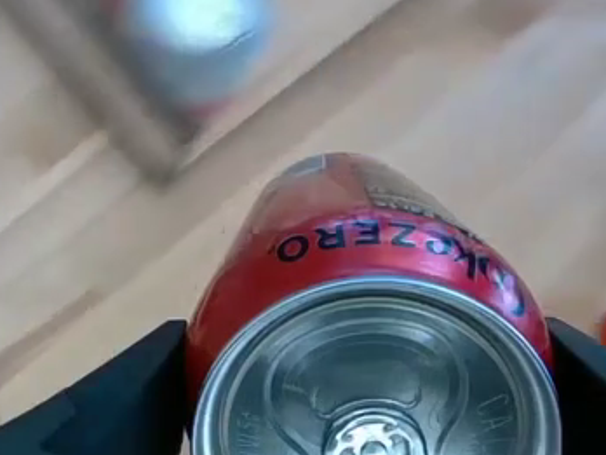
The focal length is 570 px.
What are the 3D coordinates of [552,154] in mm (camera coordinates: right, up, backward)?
(218, 64, -501)

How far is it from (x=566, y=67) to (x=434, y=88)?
0.445 ft

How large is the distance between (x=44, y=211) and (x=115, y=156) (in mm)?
62

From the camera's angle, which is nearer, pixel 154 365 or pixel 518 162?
pixel 154 365

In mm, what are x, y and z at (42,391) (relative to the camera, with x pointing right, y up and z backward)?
(-178, -112, -374)

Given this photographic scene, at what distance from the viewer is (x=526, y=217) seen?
1.608ft

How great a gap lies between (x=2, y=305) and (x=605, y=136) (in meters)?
0.52

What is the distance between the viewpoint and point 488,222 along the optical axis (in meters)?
0.48

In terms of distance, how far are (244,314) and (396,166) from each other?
390mm

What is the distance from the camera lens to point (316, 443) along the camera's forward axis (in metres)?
0.08

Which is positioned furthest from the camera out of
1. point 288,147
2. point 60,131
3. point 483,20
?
point 483,20

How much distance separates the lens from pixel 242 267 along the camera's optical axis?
0.09 metres

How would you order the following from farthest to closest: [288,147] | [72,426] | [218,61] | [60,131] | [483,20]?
[483,20]
[288,147]
[60,131]
[218,61]
[72,426]

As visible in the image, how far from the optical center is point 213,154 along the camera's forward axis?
41.4cm

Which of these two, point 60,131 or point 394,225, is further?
point 60,131

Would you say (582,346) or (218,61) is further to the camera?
(218,61)

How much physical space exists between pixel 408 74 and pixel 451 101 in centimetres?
4.4

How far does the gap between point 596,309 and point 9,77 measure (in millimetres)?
509

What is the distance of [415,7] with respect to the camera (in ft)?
1.53

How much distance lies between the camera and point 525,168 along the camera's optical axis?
492mm

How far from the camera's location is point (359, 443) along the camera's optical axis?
8.1 cm

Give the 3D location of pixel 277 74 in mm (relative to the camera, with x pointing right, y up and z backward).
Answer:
(-18, 103, -385)

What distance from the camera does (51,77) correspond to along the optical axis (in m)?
0.38
